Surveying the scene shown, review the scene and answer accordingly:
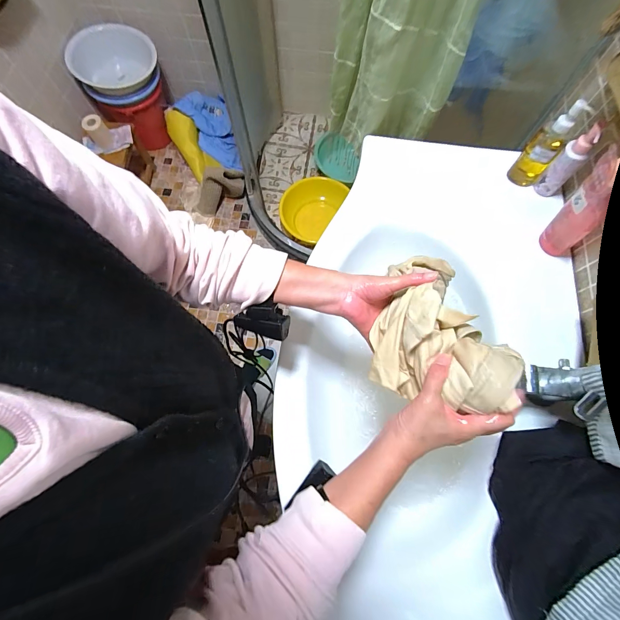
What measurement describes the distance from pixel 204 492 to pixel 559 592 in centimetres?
42.7

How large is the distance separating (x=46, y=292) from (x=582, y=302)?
29.76 inches

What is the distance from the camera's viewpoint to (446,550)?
1.694 ft

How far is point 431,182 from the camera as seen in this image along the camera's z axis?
2.492 ft

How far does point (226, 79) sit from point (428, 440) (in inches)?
54.04

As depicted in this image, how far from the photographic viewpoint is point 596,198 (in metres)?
0.515

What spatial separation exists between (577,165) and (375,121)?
1.313 ft

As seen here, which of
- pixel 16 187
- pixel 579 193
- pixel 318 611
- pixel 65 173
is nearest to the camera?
pixel 16 187

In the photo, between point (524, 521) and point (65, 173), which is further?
point (524, 521)

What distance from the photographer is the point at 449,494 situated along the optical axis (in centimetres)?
56.3

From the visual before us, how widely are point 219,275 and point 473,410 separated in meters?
0.318

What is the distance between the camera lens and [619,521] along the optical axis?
0.356 m

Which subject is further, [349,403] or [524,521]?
[349,403]

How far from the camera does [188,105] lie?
1754 millimetres

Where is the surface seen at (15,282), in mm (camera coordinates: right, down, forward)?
(-155, -14, 168)

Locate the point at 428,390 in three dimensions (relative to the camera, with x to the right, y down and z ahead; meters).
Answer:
(0.126, 0.086, 0.337)

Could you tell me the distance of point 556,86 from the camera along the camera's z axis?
727mm

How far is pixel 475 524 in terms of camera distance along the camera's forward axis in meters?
0.524

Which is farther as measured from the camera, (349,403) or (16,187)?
(349,403)

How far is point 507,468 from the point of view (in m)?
0.479

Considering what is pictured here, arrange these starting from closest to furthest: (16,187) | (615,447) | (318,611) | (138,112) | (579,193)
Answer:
1. (16,187)
2. (318,611)
3. (615,447)
4. (579,193)
5. (138,112)

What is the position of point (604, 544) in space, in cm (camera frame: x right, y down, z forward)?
(33.5, 26.7, 36.1)

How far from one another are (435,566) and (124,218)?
647mm
